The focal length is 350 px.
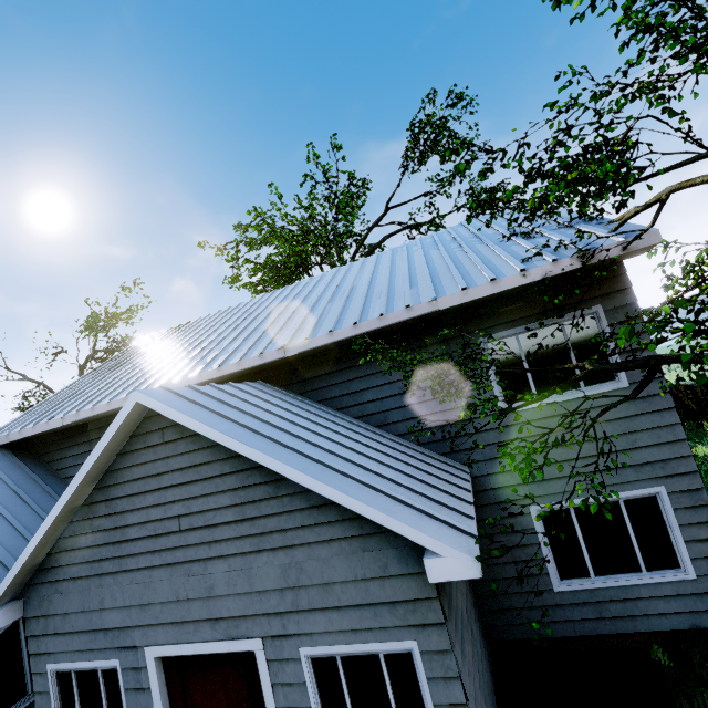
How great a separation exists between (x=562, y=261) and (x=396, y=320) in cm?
274

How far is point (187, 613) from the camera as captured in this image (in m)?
4.38

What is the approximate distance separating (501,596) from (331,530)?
13.8 feet

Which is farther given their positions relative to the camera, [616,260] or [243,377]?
[243,377]

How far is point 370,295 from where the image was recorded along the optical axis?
7781mm

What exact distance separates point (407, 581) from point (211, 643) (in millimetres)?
2588

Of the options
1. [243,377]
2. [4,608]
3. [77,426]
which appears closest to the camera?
[4,608]

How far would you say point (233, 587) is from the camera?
4.21 meters

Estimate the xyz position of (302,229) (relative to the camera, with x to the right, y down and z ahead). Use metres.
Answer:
(-2.60, -6.28, 17.88)

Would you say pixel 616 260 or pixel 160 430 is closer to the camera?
pixel 160 430

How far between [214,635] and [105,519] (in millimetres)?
2130

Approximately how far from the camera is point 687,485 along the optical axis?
546 centimetres

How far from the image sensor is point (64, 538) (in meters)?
5.04

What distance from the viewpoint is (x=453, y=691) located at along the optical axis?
11.4ft

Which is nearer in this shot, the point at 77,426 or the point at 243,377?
the point at 243,377

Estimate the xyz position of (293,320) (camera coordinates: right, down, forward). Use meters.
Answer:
(-1.43, -0.80, 8.37)

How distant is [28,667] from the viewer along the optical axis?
6668 mm

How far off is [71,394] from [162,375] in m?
4.01

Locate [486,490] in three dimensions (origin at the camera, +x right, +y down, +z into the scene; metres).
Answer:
(2.34, 2.42, 6.27)

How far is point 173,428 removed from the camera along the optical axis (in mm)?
4598

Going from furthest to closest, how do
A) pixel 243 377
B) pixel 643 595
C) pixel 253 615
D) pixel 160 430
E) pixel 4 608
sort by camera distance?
1. pixel 243 377
2. pixel 643 595
3. pixel 4 608
4. pixel 160 430
5. pixel 253 615

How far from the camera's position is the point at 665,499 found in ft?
18.1

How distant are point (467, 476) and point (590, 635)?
10.7 ft
